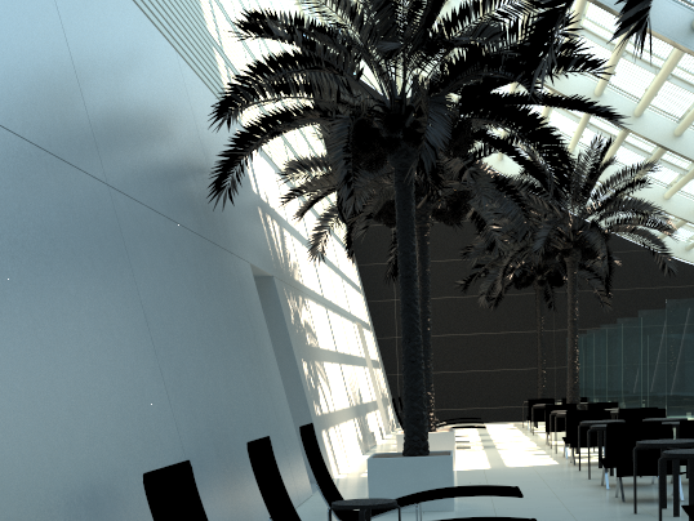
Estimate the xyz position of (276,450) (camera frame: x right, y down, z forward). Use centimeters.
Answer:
(-86, 228, 1360)

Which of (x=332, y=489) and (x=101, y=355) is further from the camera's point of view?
(x=332, y=489)

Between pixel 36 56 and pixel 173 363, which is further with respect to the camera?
pixel 173 363

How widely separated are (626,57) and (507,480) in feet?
32.4

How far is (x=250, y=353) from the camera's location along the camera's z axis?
45.3ft

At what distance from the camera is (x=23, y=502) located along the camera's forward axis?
5825 millimetres

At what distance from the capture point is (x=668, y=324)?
18.3 meters

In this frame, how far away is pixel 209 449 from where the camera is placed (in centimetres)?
1023

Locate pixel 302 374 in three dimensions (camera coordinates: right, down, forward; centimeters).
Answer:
(-71, 177, 1782)

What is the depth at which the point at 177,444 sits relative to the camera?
919cm

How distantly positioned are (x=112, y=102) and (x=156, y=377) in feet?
9.07

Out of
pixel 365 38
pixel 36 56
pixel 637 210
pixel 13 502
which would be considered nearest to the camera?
pixel 13 502

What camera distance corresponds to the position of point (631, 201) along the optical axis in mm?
26623

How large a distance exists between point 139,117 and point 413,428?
15.4ft

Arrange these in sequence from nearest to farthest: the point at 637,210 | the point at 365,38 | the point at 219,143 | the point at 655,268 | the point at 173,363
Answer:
the point at 173,363
the point at 365,38
the point at 219,143
the point at 637,210
the point at 655,268

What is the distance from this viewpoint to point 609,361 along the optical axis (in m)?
26.7

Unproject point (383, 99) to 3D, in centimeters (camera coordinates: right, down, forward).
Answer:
(44, -182, 1399)

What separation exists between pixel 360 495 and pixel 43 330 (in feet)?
28.6

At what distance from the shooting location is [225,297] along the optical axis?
13.2 m

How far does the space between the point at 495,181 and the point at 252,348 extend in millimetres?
6658

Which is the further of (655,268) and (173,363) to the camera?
(655,268)

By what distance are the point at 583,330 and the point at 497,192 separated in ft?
64.4

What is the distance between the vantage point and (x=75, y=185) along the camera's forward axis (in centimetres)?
867
